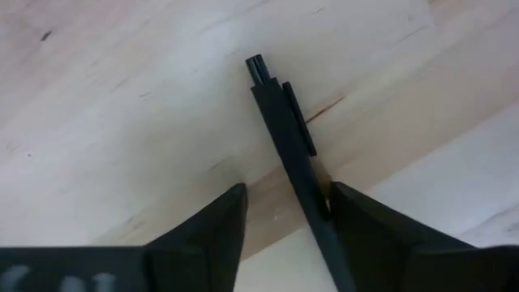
Input: Where along the depth axis is the black pen near <285, 139>, counting from the camera?
Output: Around 9.7 cm
Input: Could you tell me the side and height adjustment to line the gripper up with the black pen near <285, 139>?
Output: Left 0.1 cm / up 2.6 cm
